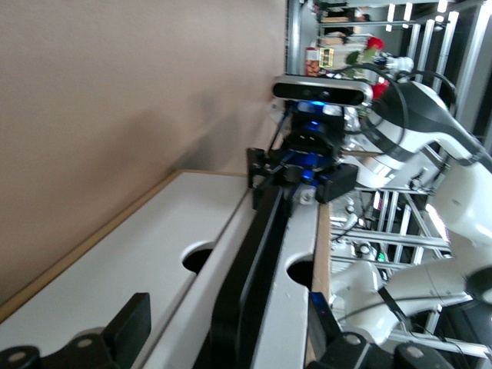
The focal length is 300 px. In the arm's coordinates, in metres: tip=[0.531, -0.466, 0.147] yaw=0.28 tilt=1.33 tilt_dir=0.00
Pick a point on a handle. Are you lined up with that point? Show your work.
Handle: pixel (246, 284)
Spot straight below the gripper: (14, 264)
Offset right in the image ≈ 0.000 m
Offset up in the image ≈ 0.014 m, after correcting for the viewing angle (in raw pixels, the point is below the landing spot)
Image right, in the arm's axes = (cos(yaw), sin(yaw)) = (cos(0.28), sin(0.28)) = (0.961, 0.276)
Image up, in the arm's axes = (-sin(yaw), cos(yaw)) = (-0.276, 0.961)
Move = offset right × image right + offset up × image up = 0.000 × (0.961, 0.276) + 0.014 × (-0.276, 0.961) = (-0.004, 0.013) m
New position = tip + move = (0.531, -0.466) + (-0.004, 0.013) = (0.527, -0.453) m
Length of the move = √((-0.004)² + 0.013²) = 0.014 m
Lined up (within 0.02 m)? 0.014 < 0.02, so yes
